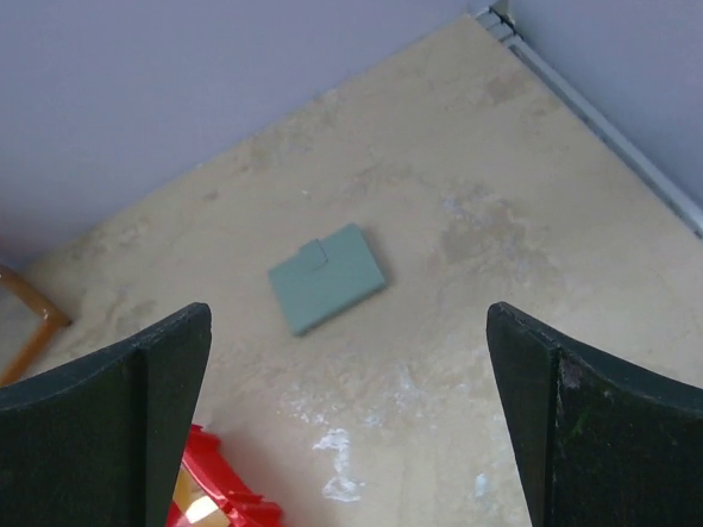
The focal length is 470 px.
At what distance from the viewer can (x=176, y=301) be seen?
534mm

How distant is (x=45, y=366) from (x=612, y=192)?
0.649 meters

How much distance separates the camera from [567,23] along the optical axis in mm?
485

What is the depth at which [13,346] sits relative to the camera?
58.7 centimetres

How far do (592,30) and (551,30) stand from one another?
0.268ft

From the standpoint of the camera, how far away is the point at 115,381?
0.091 metres

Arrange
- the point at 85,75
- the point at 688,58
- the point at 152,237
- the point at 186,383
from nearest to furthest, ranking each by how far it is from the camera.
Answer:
the point at 186,383, the point at 688,58, the point at 85,75, the point at 152,237

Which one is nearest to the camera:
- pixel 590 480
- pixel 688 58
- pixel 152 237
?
pixel 590 480

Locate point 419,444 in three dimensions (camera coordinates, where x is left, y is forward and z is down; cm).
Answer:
(-5.5, 37.8, 14.7)

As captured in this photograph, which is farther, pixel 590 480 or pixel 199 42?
pixel 199 42

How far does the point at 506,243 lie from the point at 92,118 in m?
0.488

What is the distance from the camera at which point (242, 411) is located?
0.443 m

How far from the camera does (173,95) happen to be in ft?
1.834

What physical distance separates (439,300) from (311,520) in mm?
216

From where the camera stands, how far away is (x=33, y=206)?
60.9 cm

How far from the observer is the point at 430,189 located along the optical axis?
0.490 m

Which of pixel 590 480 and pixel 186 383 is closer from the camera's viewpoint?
pixel 590 480

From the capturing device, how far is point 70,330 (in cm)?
56.9

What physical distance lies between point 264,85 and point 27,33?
0.248 meters

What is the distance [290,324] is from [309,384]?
0.061 meters

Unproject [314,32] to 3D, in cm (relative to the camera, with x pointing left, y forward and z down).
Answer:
(4.4, 55.8, -27.7)

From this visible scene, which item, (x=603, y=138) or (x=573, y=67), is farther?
(x=573, y=67)

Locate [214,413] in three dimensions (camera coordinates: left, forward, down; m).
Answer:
(0.133, 0.451, 0.145)
